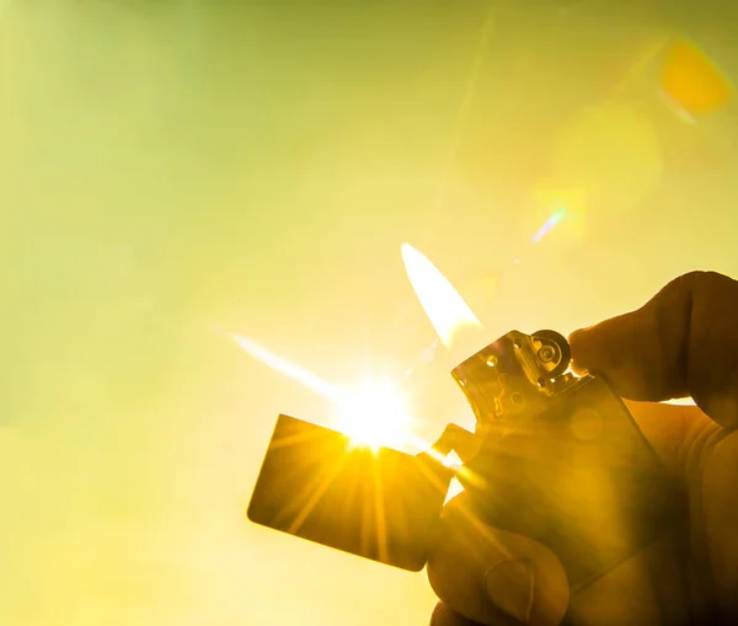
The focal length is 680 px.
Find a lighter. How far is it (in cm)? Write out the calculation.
Pixel: (503, 475)
Opposite edges: (256, 490), (654, 456)
Apparent size = √((654 - 256)² + (490 - 456)²) = 399 px
Actual size ≈ 7.3 cm
Distance = focal length · actual size / apparent size = 680 · 7.3 / 399 = 12.4 cm
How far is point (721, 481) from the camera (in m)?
0.124
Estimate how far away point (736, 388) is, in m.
0.125
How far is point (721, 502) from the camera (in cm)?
12.3
